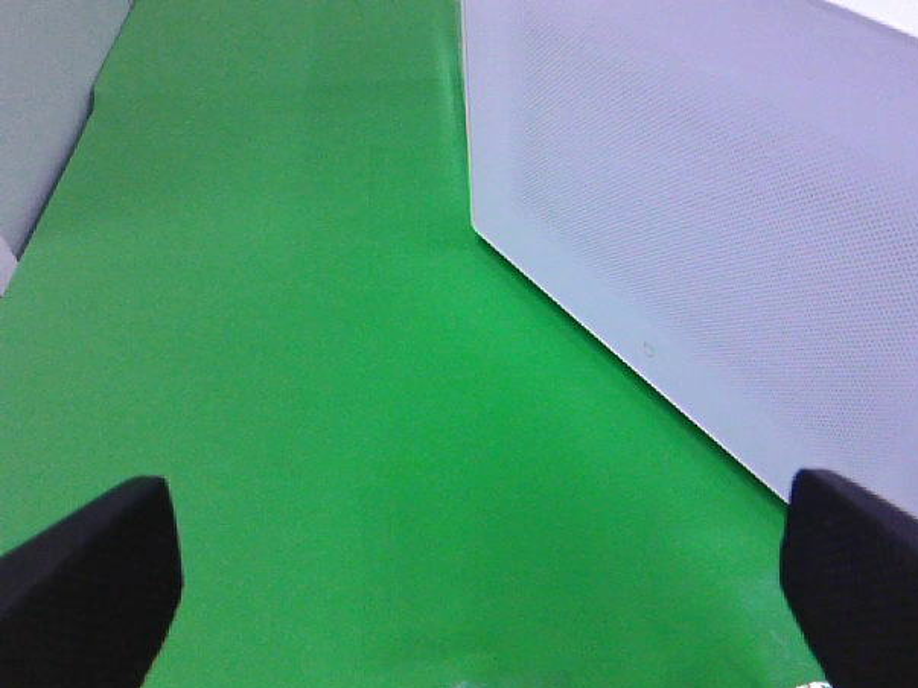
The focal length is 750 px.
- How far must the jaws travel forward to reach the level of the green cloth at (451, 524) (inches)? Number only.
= 9.6
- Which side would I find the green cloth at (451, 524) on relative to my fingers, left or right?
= left
